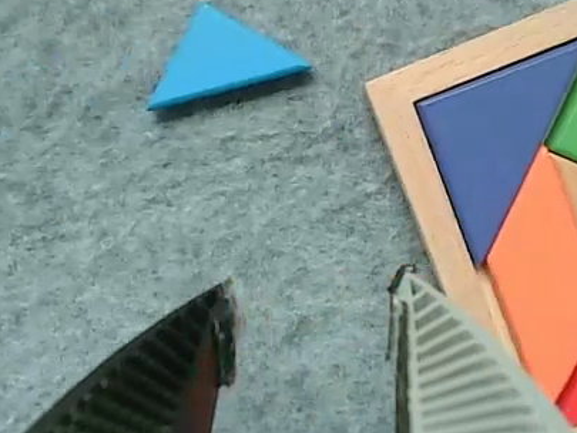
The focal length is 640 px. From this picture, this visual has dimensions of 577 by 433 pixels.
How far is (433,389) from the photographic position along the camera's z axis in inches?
3.78

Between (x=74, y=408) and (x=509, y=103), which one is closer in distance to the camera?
(x=74, y=408)

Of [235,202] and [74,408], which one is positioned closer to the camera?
[74,408]

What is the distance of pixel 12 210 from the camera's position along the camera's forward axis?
0.194 metres

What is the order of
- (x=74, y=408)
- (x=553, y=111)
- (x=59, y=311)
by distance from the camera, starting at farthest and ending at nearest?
(x=59, y=311) → (x=553, y=111) → (x=74, y=408)

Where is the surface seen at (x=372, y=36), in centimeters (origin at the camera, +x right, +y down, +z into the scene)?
(2.4, -5.1, 18.1)

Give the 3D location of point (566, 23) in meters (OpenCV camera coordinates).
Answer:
(0.072, -0.050, 0.170)

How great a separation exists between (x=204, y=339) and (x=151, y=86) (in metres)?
0.097

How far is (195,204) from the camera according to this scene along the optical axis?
0.626ft

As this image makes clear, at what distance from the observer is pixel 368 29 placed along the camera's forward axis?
0.181 m

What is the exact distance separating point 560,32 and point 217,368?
4.90 inches

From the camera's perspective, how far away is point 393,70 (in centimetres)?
18.2

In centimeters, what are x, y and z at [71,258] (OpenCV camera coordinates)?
(-6.6, 1.3, 19.5)

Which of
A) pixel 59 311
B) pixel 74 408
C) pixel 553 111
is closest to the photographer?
pixel 74 408

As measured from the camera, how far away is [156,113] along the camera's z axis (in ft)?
0.616

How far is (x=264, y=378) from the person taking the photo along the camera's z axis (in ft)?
0.647

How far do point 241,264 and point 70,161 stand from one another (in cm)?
6.0

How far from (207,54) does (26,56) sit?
2.19 inches

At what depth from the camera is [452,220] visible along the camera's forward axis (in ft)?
0.587

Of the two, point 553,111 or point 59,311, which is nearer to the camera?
point 553,111

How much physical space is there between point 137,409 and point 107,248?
10.6 cm

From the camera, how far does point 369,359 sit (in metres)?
0.195

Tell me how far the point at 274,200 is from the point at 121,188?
0.046 m
